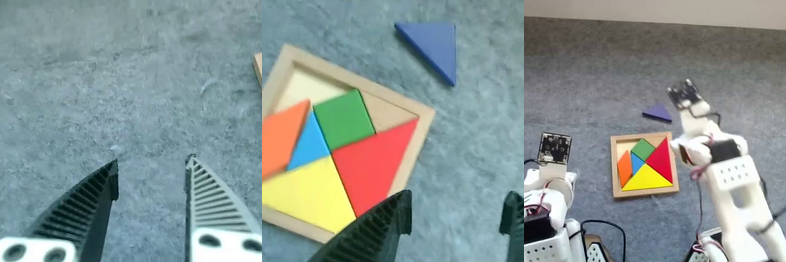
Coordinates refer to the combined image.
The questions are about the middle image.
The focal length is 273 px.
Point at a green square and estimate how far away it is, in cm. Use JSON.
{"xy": [343, 118], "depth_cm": 19.9}
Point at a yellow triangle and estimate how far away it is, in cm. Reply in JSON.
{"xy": [301, 191], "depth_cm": 19.4}
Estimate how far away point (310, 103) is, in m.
0.203
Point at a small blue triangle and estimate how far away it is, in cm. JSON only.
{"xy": [309, 143], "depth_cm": 19.6}
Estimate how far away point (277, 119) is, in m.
0.196
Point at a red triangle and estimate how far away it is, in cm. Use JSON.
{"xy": [376, 160], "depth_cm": 20.0}
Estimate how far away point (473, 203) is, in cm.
21.3
